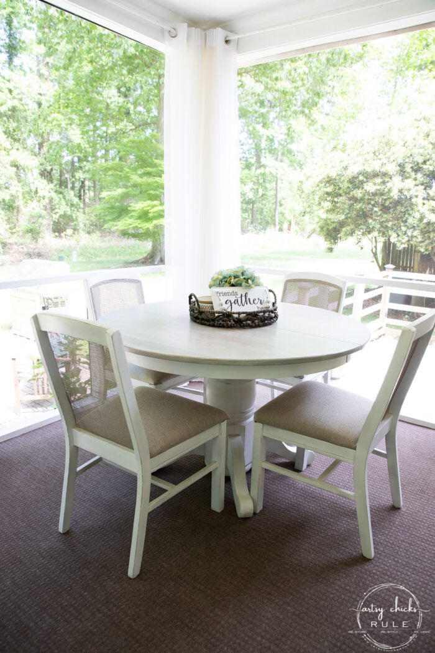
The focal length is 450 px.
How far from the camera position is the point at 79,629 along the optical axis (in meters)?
1.43

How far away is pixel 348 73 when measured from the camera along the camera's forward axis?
317 cm

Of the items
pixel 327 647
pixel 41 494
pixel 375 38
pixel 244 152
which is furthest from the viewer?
pixel 244 152

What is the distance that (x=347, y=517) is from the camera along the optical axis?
201 cm

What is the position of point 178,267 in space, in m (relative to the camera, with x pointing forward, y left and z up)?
(3.44, 0.29, 0.44)

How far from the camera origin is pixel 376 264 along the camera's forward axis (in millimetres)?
3230

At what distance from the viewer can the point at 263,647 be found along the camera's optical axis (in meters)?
1.38

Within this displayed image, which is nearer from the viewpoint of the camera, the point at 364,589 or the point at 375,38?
the point at 364,589

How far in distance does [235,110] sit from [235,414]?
2367 mm

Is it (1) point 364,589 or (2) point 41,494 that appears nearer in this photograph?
(1) point 364,589

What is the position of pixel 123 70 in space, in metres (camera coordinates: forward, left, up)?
(3.17, 0.65, 1.79)

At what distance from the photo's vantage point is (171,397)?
1.94 m

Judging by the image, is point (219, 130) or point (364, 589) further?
point (219, 130)

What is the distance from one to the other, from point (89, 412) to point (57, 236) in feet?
5.28

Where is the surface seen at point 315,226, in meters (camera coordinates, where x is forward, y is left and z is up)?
(3.46, -0.75, 0.77)

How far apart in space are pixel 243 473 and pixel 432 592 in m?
0.84

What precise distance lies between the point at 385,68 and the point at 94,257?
7.63 feet

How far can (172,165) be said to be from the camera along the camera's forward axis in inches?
130

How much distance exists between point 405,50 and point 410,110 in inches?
14.8

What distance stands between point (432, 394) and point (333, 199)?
1.56 m

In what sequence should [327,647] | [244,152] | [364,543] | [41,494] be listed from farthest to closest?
[244,152], [41,494], [364,543], [327,647]

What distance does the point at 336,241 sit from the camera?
11.1ft

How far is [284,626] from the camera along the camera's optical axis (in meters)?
1.46
